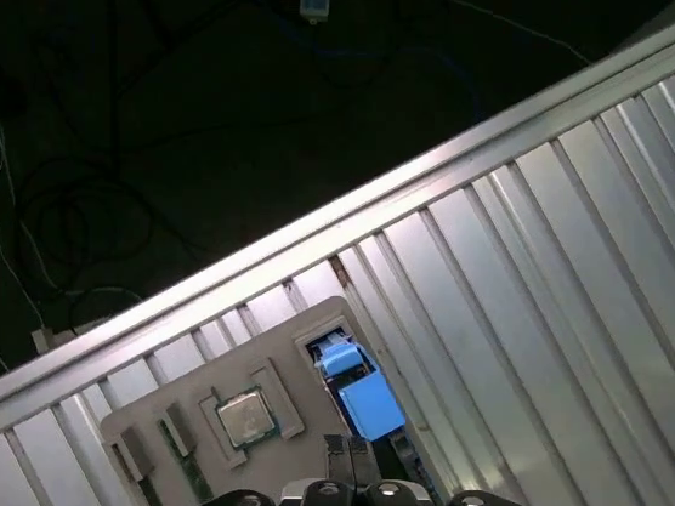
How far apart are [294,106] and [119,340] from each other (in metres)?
0.963

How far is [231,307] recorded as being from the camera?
1.186ft

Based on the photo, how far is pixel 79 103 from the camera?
1.177 metres

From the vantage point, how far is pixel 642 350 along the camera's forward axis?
14.96 inches

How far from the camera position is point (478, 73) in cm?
125.3

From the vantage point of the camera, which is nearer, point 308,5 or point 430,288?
point 430,288

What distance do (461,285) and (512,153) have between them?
11.2cm

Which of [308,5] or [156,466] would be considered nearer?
[156,466]

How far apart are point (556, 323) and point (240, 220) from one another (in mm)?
916

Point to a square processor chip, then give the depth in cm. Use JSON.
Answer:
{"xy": [244, 415], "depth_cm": 33.5}

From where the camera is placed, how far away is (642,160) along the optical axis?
392 millimetres

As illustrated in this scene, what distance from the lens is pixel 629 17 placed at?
50.95 inches

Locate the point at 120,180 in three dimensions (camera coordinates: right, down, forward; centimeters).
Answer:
(-53.8, -18.1, 117.4)

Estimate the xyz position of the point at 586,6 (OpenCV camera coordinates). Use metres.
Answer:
(0.646, -0.638, 1.287)

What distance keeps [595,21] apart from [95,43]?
1278mm

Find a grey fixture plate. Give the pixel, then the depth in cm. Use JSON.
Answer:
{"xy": [172, 399], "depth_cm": 34.4}

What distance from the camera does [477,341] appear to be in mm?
372

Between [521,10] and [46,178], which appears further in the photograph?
[521,10]

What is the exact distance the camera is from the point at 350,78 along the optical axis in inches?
48.34
